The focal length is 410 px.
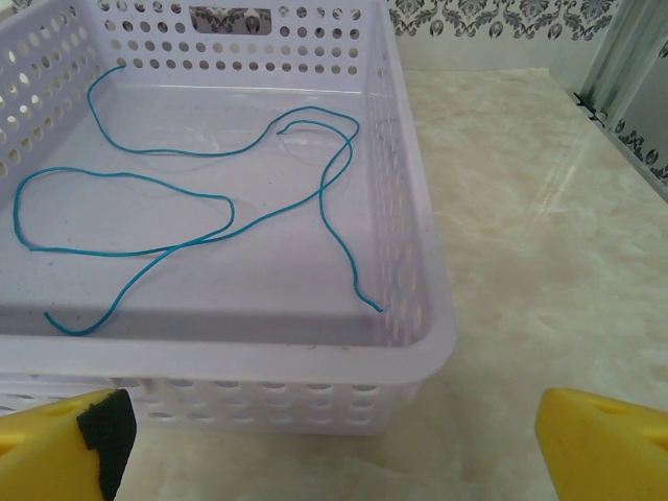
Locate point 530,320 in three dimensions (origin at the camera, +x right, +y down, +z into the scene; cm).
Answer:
(10.3, 3.5, 21.5)

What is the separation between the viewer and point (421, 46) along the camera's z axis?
412mm

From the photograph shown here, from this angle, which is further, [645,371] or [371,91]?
[371,91]

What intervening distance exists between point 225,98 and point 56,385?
299 mm

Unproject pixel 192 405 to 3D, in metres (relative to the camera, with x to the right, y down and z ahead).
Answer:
(-0.050, 0.053, 0.144)

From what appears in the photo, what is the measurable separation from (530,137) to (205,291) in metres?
0.291

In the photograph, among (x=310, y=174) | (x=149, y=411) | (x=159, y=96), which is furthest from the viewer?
(x=159, y=96)

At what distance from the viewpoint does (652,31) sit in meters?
0.379

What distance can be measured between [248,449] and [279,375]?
0.276 ft

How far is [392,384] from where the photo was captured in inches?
4.05

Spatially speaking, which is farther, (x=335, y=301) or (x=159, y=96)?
(x=159, y=96)

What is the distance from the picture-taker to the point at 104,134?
318 mm

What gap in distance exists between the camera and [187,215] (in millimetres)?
260

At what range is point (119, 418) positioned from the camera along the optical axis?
0.293 ft

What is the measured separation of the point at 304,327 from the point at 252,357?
101 mm

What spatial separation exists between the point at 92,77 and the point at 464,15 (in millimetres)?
345

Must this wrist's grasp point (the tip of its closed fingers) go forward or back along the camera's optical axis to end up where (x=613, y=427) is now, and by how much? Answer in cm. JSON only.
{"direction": "back", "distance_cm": 2.2}

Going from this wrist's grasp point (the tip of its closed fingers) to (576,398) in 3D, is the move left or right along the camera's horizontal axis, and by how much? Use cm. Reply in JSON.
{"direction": "right", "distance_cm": 4.8}

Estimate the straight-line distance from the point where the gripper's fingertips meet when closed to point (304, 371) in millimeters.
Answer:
15

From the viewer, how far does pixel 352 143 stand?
320 millimetres

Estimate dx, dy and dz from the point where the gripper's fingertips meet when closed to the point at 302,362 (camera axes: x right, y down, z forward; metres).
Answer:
(-0.009, -0.008, 0.012)

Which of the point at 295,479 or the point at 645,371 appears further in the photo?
the point at 645,371

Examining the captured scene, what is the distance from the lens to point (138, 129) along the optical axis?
32.7 cm

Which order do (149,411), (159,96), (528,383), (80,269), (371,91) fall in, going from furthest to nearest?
(159,96) → (371,91) → (80,269) → (528,383) → (149,411)

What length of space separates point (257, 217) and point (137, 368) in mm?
166

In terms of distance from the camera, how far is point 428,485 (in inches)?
6.30

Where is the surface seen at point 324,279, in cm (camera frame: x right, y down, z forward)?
(-0.6, 1.3, 22.7)
